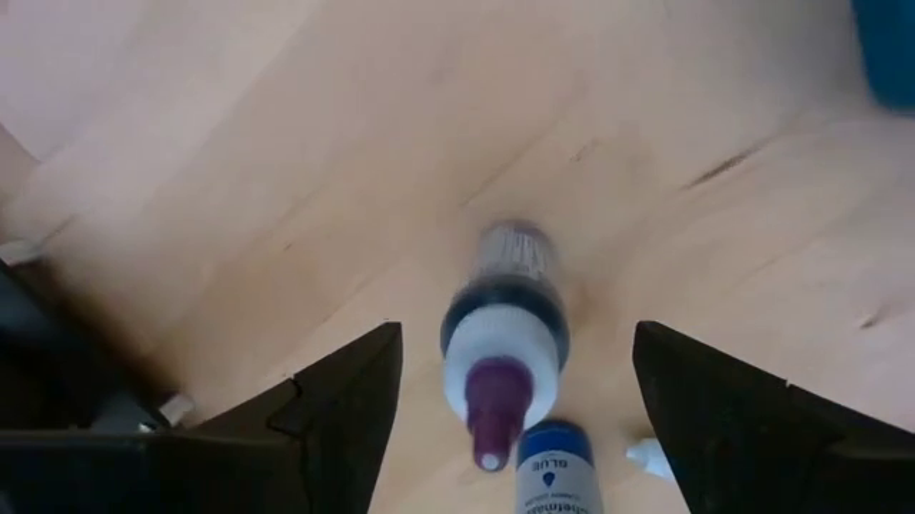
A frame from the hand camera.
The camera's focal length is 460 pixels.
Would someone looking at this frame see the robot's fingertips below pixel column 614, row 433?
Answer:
No.
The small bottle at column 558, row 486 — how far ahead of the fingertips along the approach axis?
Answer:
4.3 cm or so.
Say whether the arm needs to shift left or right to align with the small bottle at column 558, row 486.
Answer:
Pretty sure it's right.
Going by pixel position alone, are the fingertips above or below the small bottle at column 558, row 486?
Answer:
In the photo, the fingertips are above the small bottle at column 558, row 486.
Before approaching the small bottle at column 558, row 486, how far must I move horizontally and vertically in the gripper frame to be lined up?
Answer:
Shift 2.7 cm right and 8.9 cm down.
